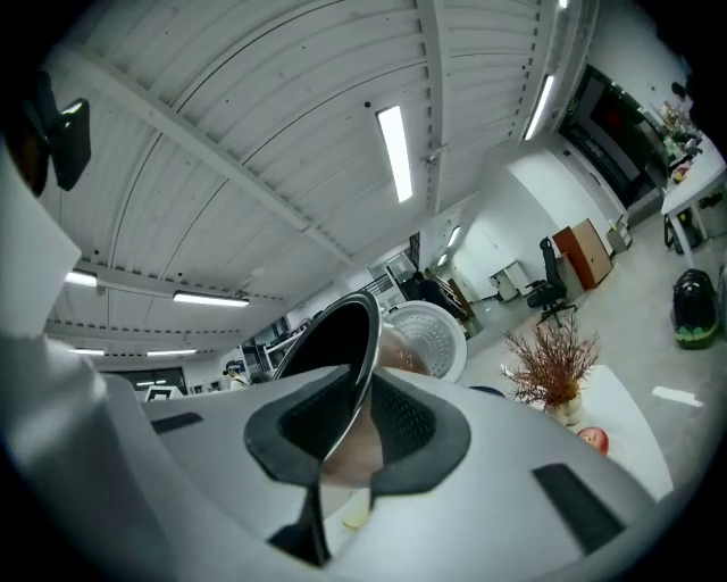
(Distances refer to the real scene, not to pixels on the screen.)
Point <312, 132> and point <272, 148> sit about 0.39 m from each other.
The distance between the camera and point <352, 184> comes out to 1.97 m.
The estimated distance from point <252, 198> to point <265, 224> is 0.41 m.
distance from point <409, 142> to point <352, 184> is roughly 0.87 m
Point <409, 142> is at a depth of 1.67 m.
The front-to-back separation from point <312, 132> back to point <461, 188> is 1.77 m.
